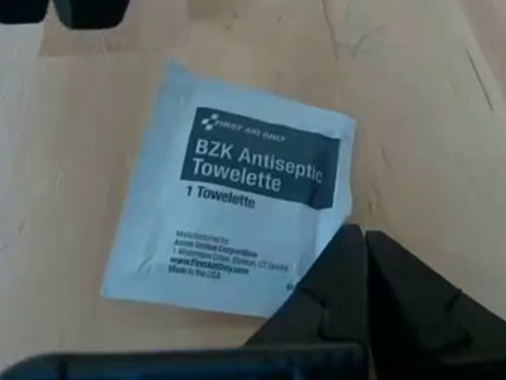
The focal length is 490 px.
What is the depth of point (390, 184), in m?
0.131
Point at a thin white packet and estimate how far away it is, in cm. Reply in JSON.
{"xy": [238, 198], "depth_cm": 10.8}
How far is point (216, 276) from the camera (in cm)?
10.0
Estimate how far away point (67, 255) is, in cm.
10.7
